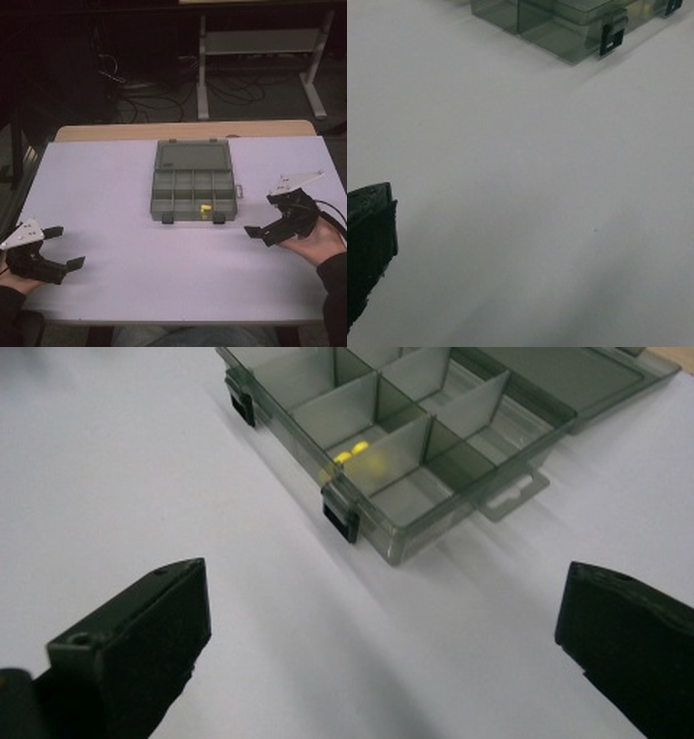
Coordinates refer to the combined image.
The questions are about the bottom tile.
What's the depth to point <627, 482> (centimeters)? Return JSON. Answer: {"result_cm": 22.0}
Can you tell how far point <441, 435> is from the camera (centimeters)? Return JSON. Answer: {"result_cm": 19.8}
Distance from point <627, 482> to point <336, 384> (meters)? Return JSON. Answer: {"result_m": 0.205}
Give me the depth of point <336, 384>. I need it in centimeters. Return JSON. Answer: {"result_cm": 26.5}
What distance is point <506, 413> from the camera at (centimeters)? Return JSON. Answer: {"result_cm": 23.4}
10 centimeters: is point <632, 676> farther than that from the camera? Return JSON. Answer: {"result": false}
